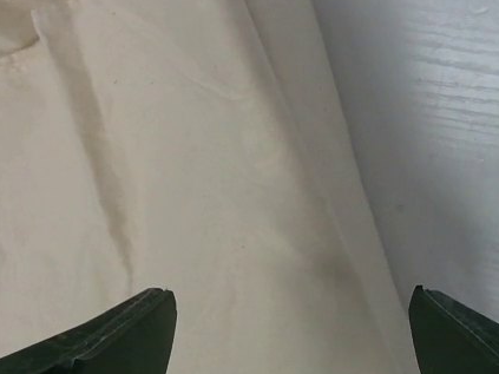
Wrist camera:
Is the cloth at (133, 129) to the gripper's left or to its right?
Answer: left
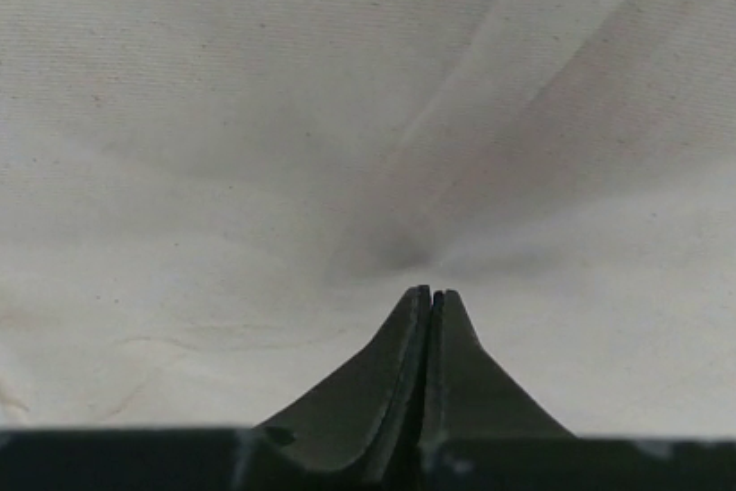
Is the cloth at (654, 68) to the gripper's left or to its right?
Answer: right
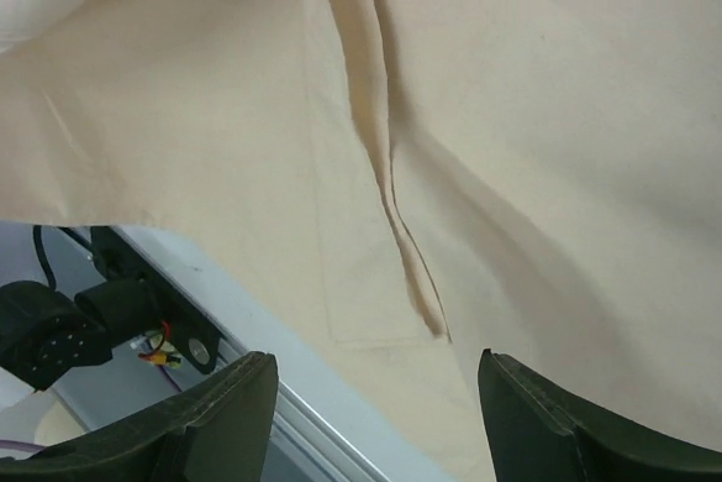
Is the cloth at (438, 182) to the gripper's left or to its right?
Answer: right
